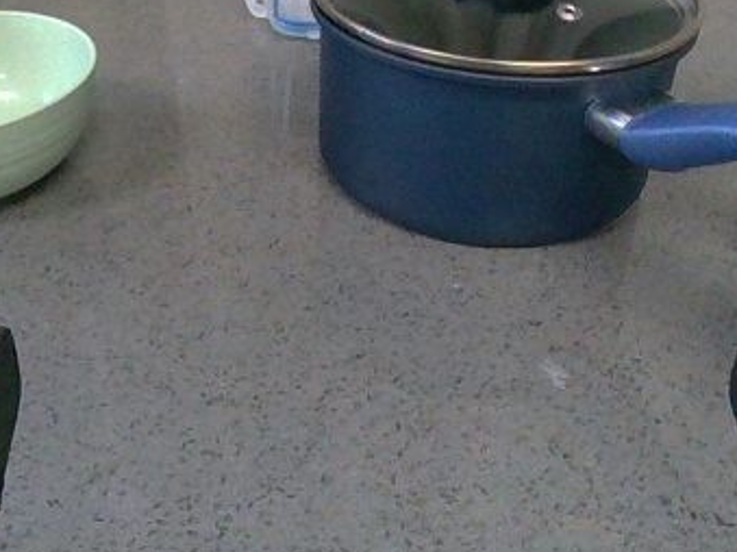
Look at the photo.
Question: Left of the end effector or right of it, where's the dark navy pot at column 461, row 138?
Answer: Right.

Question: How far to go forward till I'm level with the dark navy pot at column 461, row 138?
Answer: 22.6 cm.

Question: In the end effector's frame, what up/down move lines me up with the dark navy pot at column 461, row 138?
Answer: 9.6 cm down.

